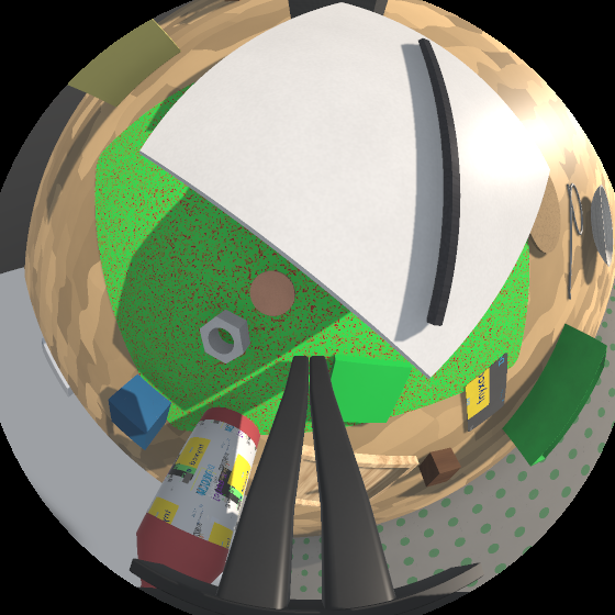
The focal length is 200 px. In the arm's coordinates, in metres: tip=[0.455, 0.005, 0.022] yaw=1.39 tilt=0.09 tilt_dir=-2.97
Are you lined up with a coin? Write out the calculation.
Coin: at (272, 293)
Spot straight below the gripper: (309, 359)
Gap right in the image: about -0.020 m
Gap up in the image: about 0.041 m
Image right, in the arm's axes = (cos(yaw), sin(yaw)) = (cos(1.39), sin(1.39)) = (0.180, 0.984)
Image up, in the arm's axes = (-sin(yaw), cos(yaw)) = (-0.984, 0.180)
Move = gap right * image right + gap up * image up = -0.020 * (0.180, 0.984) + 0.041 * (-0.984, 0.180) = (-0.044, -0.012) m
New position = tip + move = (0.455, 0.005) + (-0.044, -0.012) = (0.411, -0.007) m
Length of the move = sqrt((-0.044)^2 + (-0.012)^2) = 0.046 m
Lined up (within 0.02 m)? 0.046 >= 0.02, so no
